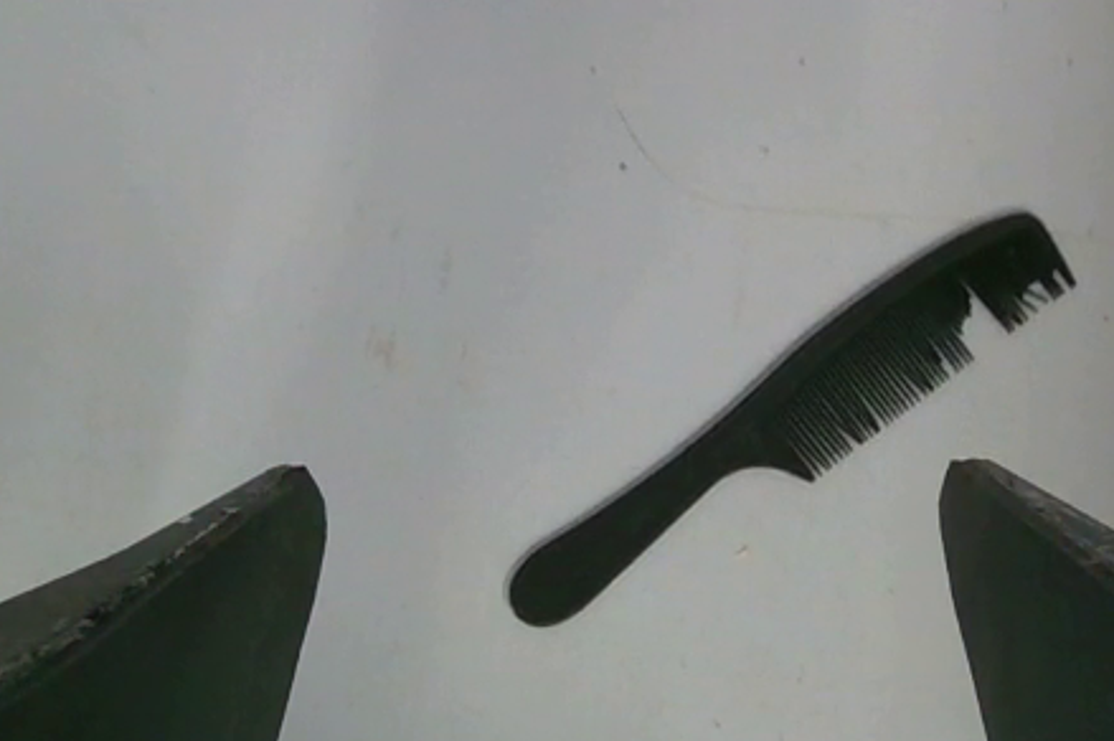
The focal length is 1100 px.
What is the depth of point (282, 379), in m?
0.327
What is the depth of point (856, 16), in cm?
36.8
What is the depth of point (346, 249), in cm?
33.8
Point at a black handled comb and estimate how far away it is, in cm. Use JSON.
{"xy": [813, 404], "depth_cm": 33.5}
